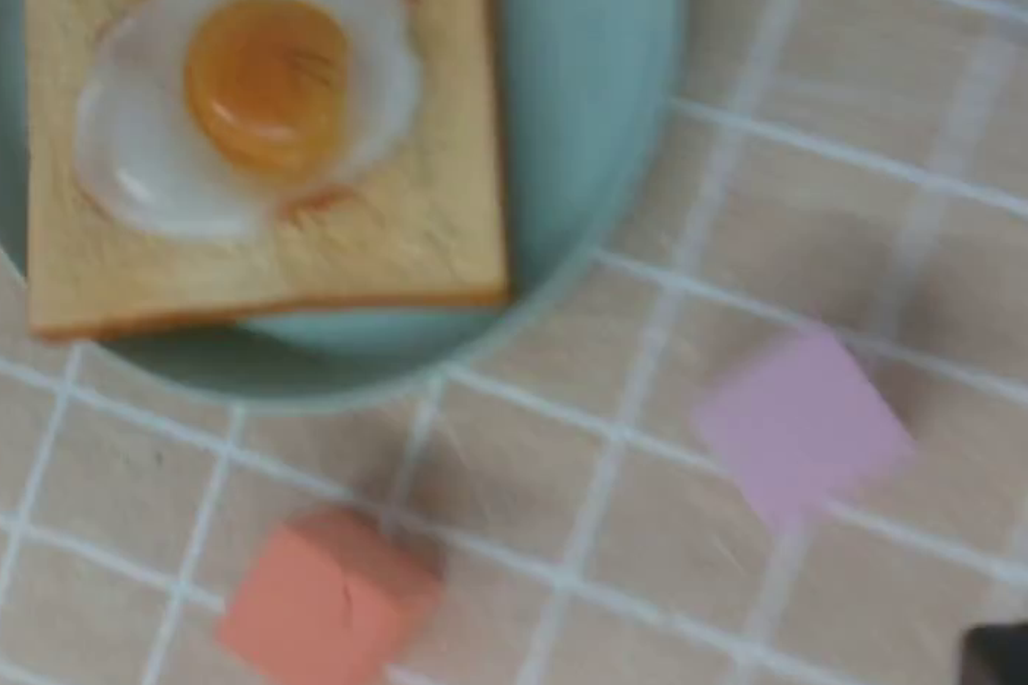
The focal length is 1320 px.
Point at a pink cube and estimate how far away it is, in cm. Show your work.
Position in the image: (795, 423)
Edge pixels: (731, 477), (869, 381)
Size in the image = √((869 - 731)² + (477 - 381)²) = 168 px
Real size ≈ 3.5 cm
Depth = focal length × real size / size in the image = 1320 × 3.5 / 168 = 27.5 cm
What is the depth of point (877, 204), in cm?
30.5
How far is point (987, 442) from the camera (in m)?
0.303
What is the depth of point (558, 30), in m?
0.315
